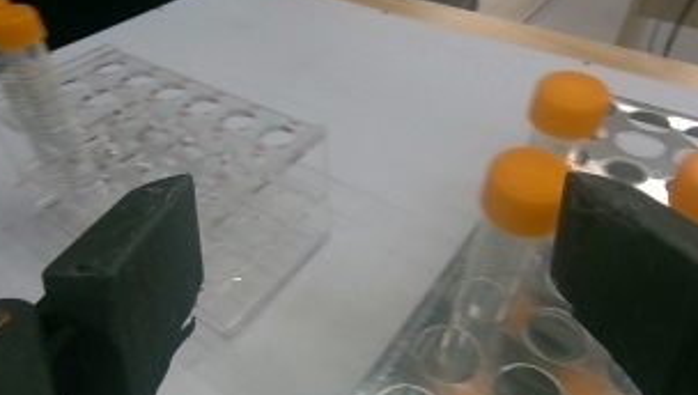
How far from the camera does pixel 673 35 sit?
1.369m

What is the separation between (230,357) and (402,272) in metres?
0.096

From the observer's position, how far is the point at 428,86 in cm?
40.5

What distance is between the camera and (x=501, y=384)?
0.134 meters

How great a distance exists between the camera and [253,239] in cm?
26.7

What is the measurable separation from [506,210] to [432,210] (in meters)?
0.182

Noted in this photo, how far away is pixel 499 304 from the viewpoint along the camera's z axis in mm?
155

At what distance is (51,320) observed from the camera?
0.068 metres

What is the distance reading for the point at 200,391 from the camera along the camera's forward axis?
209mm

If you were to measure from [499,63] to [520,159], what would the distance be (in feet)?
1.131

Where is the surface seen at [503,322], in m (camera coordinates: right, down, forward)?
(0.046, 0.038, 0.150)

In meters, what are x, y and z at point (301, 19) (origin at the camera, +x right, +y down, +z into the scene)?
(-0.047, -0.177, 0.500)

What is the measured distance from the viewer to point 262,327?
0.234 metres

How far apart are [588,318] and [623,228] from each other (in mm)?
19

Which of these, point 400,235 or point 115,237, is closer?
point 115,237

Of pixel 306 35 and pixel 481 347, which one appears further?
pixel 306 35

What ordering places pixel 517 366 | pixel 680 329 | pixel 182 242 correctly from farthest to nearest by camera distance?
pixel 517 366 > pixel 182 242 > pixel 680 329

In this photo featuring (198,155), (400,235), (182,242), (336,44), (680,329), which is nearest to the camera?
(680,329)

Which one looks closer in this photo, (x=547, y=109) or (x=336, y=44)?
(x=547, y=109)

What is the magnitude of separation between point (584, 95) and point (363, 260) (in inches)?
5.91

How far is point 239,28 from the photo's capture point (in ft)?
1.585

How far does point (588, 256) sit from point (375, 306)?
0.545 feet

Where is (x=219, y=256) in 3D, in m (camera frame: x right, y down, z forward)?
(-0.067, 0.030, 0.257)
